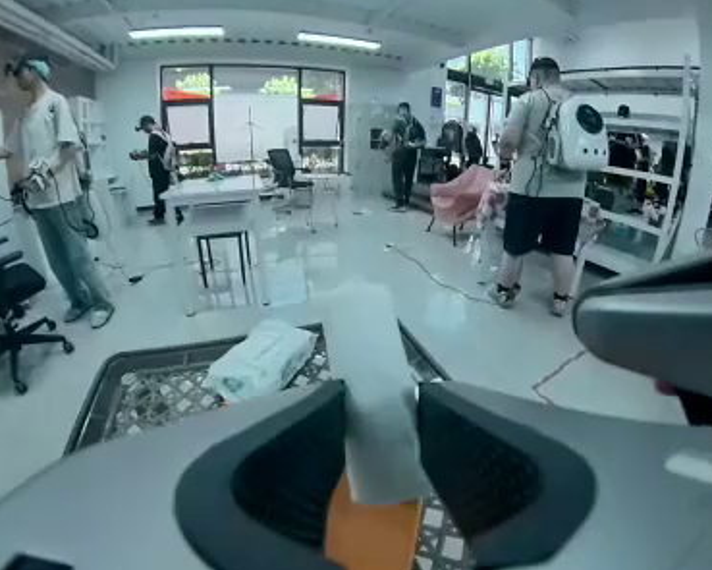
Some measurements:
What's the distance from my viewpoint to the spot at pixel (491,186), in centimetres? It's roughly 201.1 cm from the lens.
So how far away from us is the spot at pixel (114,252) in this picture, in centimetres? Roughly 272.1 cm from the viewpoint.
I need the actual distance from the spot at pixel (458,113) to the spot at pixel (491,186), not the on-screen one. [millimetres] Around 4666 mm.
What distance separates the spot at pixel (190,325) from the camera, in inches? Looks like 67.9 in.
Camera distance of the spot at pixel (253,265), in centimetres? Depth: 250.8 cm.
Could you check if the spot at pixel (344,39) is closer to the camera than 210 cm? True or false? False
